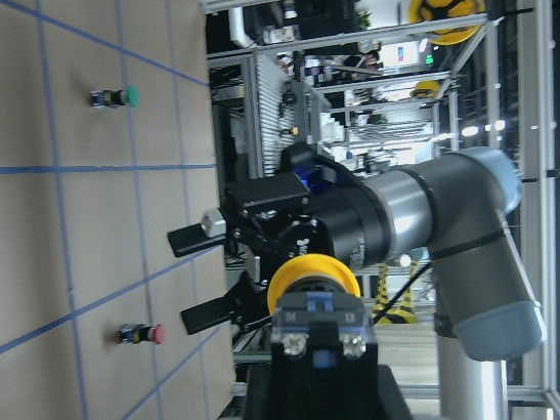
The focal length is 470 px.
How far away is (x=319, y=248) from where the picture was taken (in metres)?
0.365

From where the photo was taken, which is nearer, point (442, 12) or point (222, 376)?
point (222, 376)

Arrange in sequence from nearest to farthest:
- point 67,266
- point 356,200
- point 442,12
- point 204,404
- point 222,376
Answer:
point 356,200, point 67,266, point 204,404, point 222,376, point 442,12

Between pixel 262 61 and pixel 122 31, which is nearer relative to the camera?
pixel 122 31

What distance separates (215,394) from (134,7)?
1.026m

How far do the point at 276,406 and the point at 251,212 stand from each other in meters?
0.195

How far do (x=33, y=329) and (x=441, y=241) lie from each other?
58.9cm

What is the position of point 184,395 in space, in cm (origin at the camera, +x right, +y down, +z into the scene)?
(-23.5, 45.9, 116.0)

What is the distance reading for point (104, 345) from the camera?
85.8cm

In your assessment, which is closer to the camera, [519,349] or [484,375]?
[519,349]

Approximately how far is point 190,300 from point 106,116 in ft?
1.740

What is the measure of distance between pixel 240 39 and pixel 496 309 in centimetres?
182.2

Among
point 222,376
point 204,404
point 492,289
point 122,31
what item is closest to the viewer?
point 492,289

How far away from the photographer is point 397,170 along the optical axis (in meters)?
0.431

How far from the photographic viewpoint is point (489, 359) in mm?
445

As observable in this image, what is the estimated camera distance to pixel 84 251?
821mm

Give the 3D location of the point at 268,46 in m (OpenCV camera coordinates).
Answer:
(-0.048, -0.698, 2.053)

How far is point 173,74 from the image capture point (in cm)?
120.9

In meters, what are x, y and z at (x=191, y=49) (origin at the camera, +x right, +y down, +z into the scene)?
(-0.245, -0.447, 1.339)

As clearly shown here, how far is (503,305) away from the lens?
16.58 inches

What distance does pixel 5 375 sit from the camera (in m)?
0.638

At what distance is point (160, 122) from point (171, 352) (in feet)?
1.779

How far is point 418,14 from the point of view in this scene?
2.026 metres
